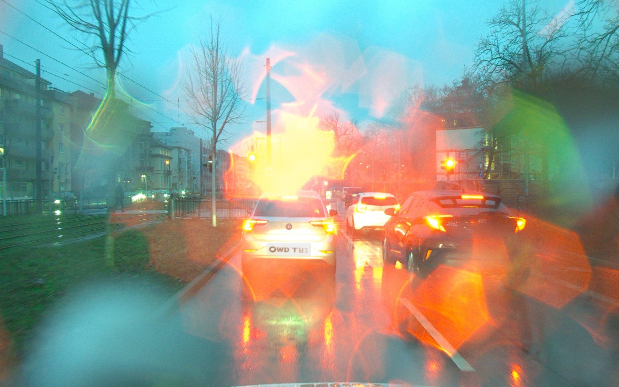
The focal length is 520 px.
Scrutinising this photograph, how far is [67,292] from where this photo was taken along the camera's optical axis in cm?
728

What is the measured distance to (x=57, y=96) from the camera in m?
74.8

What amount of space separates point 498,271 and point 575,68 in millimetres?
5729

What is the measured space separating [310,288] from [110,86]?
451cm

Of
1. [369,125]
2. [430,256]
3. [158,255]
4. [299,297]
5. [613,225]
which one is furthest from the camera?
[369,125]

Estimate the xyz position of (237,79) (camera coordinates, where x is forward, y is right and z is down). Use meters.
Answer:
(18.60, -2.75, -3.76)

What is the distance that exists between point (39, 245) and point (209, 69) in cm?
810

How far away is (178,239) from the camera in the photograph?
47.8 ft

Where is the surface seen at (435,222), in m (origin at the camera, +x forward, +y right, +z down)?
(7.56, 1.75, 0.44)

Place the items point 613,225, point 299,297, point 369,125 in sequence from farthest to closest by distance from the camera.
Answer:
point 369,125
point 613,225
point 299,297

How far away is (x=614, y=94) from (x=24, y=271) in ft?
39.0

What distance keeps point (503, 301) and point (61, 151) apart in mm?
81671

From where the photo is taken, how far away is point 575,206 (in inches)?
551

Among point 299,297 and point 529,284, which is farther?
point 299,297

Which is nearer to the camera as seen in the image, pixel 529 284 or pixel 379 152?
pixel 529 284

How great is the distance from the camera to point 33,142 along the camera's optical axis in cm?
7172

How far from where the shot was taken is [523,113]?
17818mm

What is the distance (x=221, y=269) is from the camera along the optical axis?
8849mm

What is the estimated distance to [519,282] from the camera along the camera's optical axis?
7.61 m

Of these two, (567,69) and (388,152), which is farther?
(388,152)

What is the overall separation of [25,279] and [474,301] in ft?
23.3

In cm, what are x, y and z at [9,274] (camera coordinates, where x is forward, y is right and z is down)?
(892, -523, 137)

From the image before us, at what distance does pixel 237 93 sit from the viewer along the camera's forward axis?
18281 millimetres
